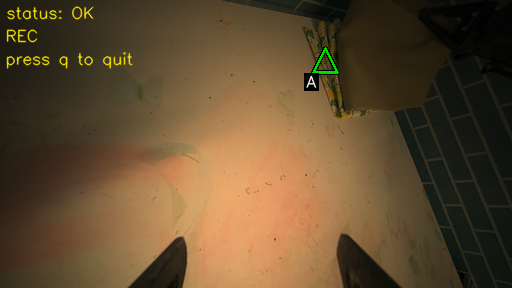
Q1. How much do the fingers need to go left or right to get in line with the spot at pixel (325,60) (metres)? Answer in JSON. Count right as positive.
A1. {"right_m": 0.132}

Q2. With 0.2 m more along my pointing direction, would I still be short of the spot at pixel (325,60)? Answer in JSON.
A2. {"value": true}

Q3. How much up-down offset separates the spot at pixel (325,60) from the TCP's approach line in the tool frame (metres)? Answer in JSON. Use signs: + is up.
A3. {"up_m": 0.036}

